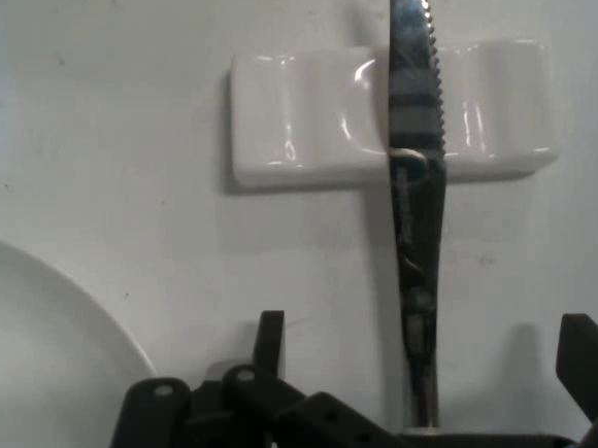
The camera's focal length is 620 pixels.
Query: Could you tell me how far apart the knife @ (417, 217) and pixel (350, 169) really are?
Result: ~2.7 cm.
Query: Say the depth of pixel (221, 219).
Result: ~21.2 cm.
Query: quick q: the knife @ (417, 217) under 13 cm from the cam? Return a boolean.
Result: False
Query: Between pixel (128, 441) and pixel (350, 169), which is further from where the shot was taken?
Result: Pixel (350, 169).
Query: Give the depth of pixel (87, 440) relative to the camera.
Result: ~19.7 cm.
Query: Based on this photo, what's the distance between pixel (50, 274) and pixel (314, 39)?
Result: ~11.6 cm.
